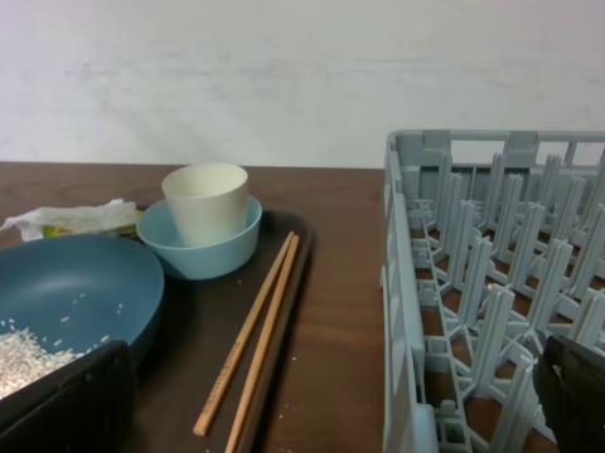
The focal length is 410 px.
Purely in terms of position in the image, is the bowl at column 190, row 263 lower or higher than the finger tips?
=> In the image, the bowl at column 190, row 263 appears higher than the finger tips.
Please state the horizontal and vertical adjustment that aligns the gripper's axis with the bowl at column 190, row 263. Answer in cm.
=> It's 12.5 cm to the left and 11.1 cm down in the gripper's frame.
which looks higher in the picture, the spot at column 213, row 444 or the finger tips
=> In the picture, the finger tips appear higher than the spot at column 213, row 444.
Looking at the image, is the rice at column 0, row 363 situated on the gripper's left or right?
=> Going by the photo, left.
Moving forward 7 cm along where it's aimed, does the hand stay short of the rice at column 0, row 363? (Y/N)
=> Y.
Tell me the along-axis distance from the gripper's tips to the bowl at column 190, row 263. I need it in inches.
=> Around 9.6 in forward.
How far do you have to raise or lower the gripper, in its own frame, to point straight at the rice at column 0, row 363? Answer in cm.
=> The up/down move of the end effector in its own frame that lines it up with the rice at column 0, row 363 is 14.5 cm down.
